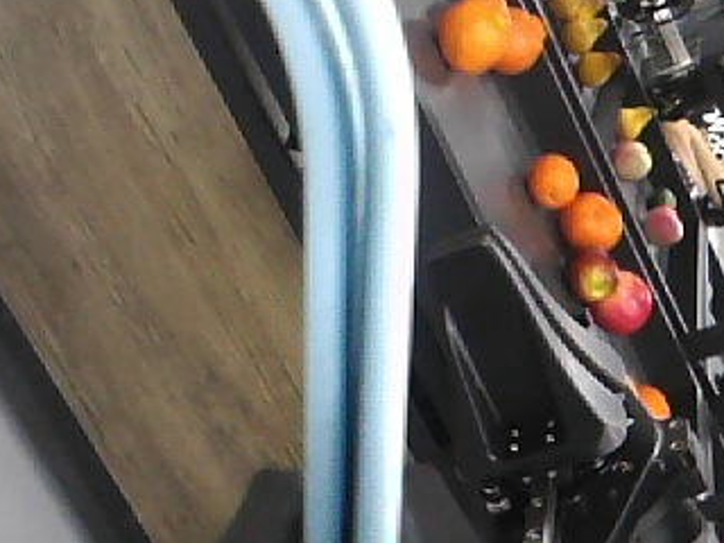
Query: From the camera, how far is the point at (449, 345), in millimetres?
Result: 350 millimetres
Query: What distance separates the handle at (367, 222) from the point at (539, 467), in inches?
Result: 10.4 inches
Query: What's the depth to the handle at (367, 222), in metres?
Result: 0.095 metres
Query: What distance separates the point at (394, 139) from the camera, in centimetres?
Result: 9.5 centimetres
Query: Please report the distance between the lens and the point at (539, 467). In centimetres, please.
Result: 34.5 centimetres
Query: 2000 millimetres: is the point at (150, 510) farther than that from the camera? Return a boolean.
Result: false
